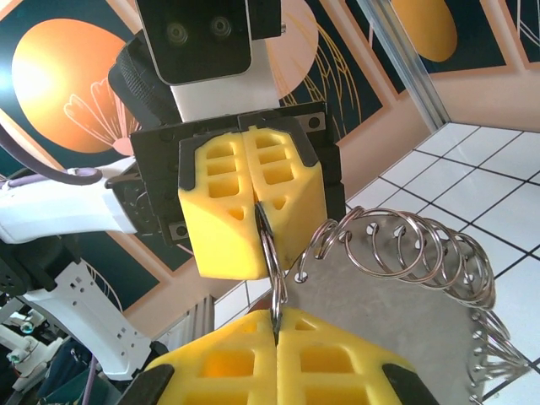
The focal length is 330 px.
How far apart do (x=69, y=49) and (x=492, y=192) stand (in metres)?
0.811

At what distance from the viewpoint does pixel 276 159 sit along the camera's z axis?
0.416ft

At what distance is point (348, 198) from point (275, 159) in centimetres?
73.4

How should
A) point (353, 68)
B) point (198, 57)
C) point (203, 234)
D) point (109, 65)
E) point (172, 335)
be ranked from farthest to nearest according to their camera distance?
point (172, 335) > point (353, 68) > point (109, 65) > point (198, 57) > point (203, 234)

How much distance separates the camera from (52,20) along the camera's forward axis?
0.637 metres

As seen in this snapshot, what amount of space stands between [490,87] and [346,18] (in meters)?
0.326

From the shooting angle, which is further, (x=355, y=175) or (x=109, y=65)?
(x=355, y=175)

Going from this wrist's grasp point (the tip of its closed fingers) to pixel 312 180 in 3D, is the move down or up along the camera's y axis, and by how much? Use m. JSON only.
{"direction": "up", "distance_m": 0.043}

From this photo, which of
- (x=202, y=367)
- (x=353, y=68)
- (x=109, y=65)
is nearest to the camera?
(x=202, y=367)

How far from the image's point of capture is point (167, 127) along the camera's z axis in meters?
0.155

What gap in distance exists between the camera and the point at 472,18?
54.1 cm

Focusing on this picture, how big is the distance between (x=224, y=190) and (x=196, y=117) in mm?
64

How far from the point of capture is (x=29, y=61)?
2.139 ft

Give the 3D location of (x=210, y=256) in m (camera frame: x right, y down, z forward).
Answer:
(-0.020, 0.017, 0.112)

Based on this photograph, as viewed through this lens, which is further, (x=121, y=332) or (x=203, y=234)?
(x=121, y=332)

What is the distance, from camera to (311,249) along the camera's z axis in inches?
4.24

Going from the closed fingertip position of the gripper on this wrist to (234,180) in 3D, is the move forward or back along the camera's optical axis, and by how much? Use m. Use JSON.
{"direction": "forward", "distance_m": 0.023}

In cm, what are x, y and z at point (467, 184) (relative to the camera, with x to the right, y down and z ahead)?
(33.6, -3.7, 56.1)

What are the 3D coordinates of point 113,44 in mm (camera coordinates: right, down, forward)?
(-316, -327, 668)

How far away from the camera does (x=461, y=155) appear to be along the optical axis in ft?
2.083

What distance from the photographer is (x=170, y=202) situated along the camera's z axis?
0.558ft

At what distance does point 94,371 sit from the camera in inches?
19.35

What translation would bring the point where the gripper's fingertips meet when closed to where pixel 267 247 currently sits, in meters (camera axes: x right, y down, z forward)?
(-0.003, -0.022, 0.003)

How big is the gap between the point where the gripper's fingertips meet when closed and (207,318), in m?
0.740

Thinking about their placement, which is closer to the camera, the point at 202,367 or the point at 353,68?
the point at 202,367

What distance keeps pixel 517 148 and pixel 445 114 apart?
0.877ft

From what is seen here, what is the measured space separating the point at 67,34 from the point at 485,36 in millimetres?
762
